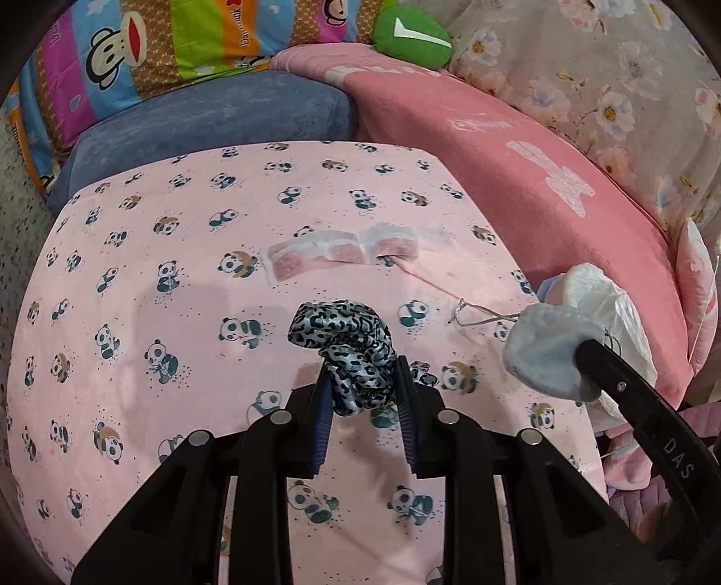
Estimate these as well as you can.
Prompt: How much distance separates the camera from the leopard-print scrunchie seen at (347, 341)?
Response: 105 mm

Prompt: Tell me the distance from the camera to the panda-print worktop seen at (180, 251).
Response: 222 mm

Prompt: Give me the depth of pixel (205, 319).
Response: 194 mm

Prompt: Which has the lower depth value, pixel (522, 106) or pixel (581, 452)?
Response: Pixel (581, 452)

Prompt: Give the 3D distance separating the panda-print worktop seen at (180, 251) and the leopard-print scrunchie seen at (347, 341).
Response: 218 mm

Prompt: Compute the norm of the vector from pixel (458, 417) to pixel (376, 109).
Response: 658 mm

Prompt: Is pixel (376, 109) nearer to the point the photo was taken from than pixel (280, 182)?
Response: No

